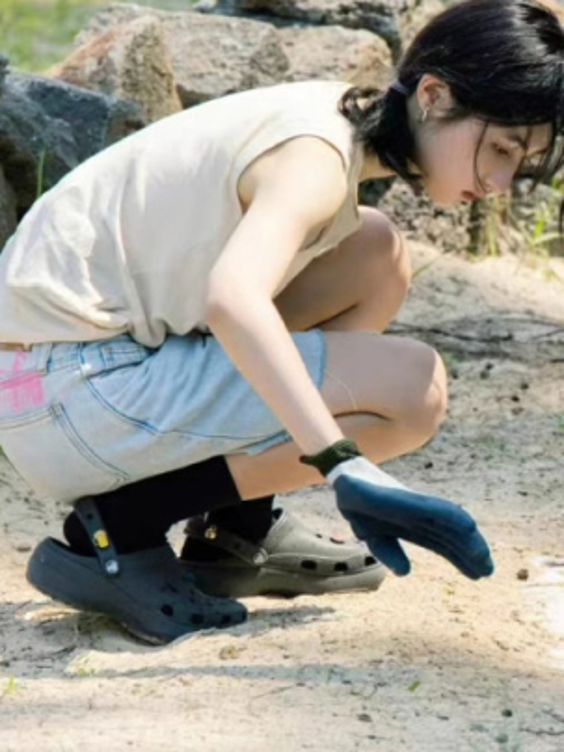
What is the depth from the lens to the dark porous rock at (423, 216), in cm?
1025.0
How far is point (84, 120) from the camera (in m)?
8.617
